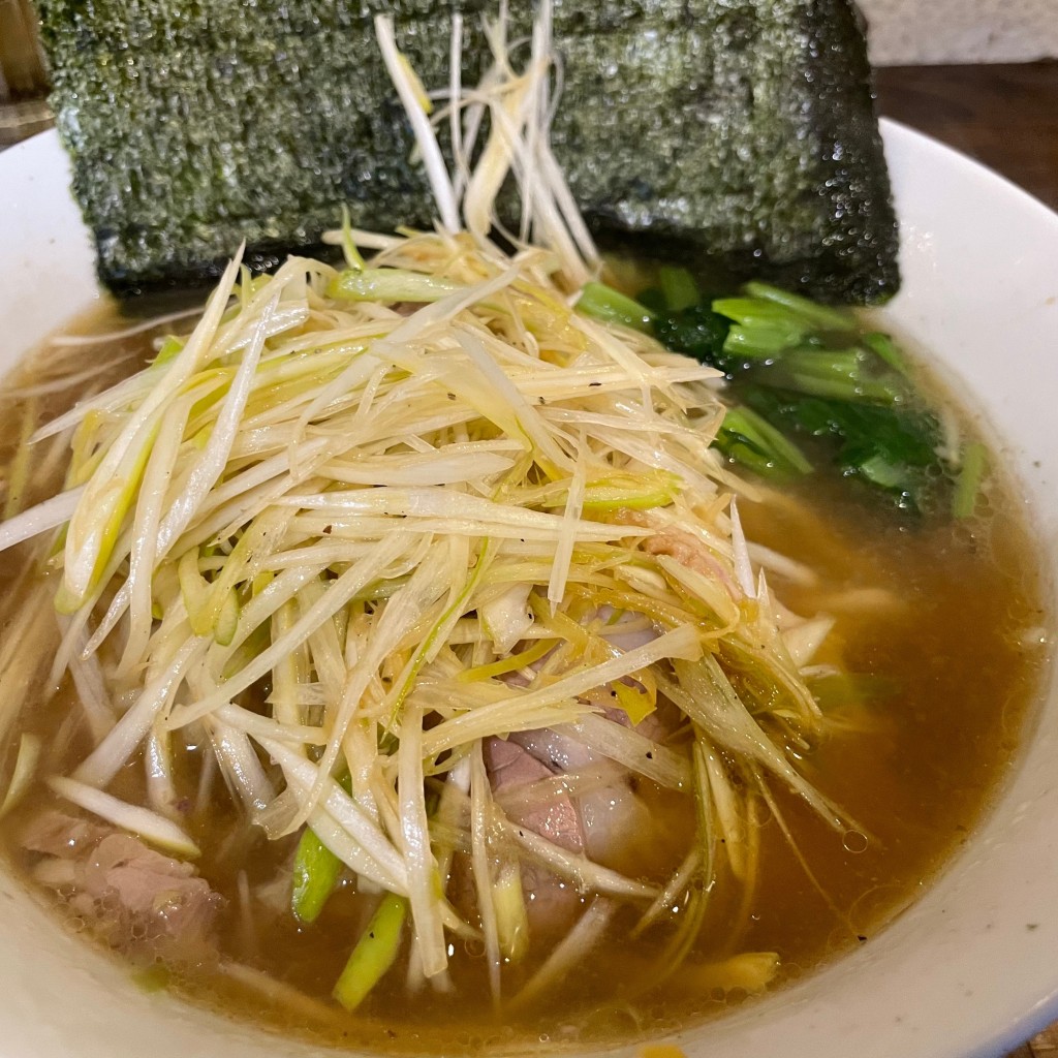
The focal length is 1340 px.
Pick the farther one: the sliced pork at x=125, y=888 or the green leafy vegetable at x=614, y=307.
green leafy vegetable
